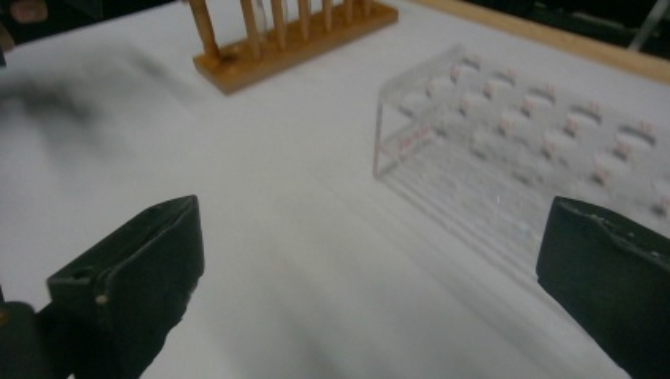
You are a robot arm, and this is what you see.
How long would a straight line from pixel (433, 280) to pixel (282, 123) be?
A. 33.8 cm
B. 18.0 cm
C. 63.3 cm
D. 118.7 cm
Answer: B
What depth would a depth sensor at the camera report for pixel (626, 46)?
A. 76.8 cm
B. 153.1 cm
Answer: B
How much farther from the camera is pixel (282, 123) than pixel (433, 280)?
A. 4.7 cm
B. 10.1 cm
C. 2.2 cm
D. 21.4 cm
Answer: B
